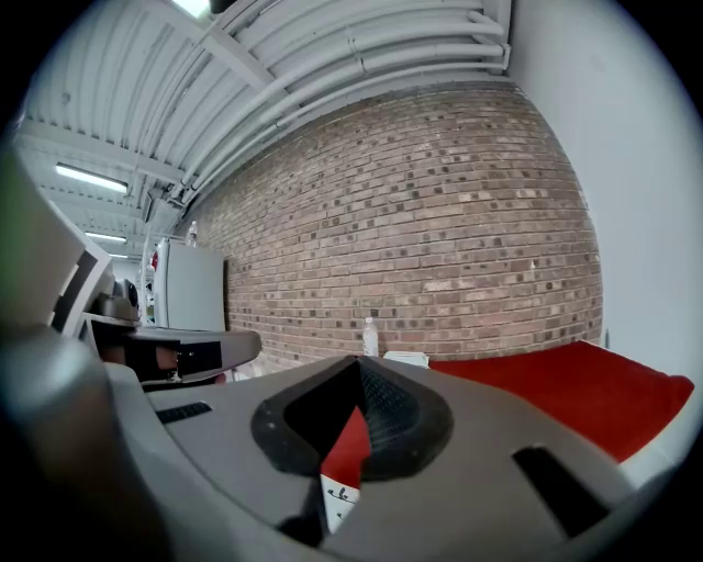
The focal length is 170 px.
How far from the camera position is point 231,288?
131.8cm

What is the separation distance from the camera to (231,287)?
4.326ft

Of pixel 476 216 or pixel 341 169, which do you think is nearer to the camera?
pixel 476 216

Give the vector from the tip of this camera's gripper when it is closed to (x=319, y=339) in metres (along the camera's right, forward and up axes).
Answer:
(-0.226, 0.836, -0.323)

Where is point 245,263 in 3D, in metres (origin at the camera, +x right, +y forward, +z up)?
(-0.948, 1.241, 0.110)

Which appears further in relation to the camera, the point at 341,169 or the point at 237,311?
the point at 237,311

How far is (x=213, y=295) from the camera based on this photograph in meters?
1.203

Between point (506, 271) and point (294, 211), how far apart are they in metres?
1.280

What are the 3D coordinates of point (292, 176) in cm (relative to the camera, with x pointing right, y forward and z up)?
(-49.5, 109.9, 76.8)

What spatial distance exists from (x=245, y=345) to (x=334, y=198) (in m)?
0.999

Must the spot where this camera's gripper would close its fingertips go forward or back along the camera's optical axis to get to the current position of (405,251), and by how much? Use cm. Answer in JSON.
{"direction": "forward", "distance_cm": 68.2}

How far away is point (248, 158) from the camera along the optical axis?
1394 mm

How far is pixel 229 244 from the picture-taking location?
137.1 cm

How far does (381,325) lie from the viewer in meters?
0.815

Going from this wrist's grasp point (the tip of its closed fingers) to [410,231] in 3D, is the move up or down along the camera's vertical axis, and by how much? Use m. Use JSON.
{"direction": "up", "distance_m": 0.281}

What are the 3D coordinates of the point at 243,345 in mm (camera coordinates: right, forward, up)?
(-89, 109, -53)

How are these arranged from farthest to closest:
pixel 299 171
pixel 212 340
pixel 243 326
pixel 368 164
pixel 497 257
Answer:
1. pixel 243 326
2. pixel 299 171
3. pixel 368 164
4. pixel 497 257
5. pixel 212 340

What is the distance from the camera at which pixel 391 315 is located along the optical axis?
800 millimetres

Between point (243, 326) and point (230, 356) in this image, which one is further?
point (243, 326)

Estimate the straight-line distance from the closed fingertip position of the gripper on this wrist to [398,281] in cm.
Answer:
72.0

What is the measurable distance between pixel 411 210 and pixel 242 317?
1.509 meters

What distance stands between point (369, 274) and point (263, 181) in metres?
1.290

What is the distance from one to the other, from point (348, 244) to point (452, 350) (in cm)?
75.5

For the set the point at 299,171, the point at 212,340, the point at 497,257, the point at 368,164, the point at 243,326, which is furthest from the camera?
the point at 243,326

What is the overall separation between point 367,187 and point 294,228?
541 millimetres

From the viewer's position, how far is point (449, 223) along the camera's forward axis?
716mm

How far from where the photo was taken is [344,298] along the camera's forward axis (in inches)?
35.25
